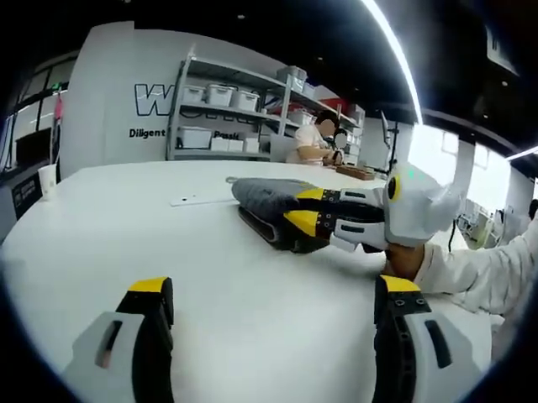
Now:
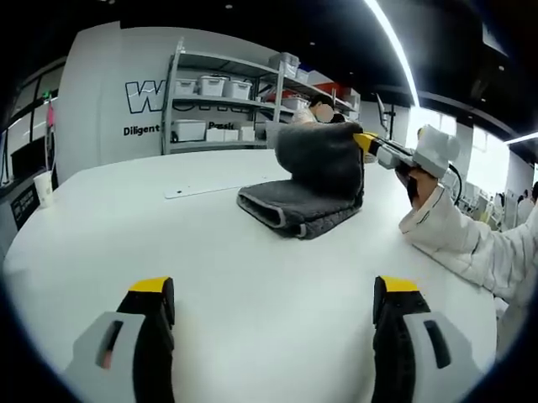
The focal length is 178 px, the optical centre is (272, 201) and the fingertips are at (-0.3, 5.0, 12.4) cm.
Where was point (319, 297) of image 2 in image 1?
[311, 309]
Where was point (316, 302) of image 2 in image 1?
[309, 313]
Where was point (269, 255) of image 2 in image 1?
[265, 267]
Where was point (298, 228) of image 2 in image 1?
[292, 243]
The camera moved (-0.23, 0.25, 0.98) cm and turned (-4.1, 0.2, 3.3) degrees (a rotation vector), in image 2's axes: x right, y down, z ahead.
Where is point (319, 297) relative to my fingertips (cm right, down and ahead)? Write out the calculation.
Match in image 1: (311, 309)
Lens distortion: too large to triangulate
Depth by eye ≈ 13.9 cm
Right of the camera ≈ 4.2 cm
Down from the camera ≈ 8.7 cm
Offset = (right, down, depth) − fingertips = (4.2, 8.7, 13.9) − (-0.3, 5.0, 12.4) = (4.5, 3.7, 1.5) cm
Between the fingers? no
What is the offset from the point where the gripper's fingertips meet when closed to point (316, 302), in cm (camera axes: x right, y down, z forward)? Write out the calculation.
Match in image 1: (309, 313)
Lens distortion: too large to triangulate
Depth by eye ≈ 13.3 cm
Right of the camera ≈ 3.8 cm
Down from the camera ≈ 8.8 cm
Offset = (right, down, depth) − fingertips = (3.8, 8.8, 13.3) − (-0.3, 5.0, 12.4) = (4.1, 3.8, 0.9) cm
Between the fingers? no
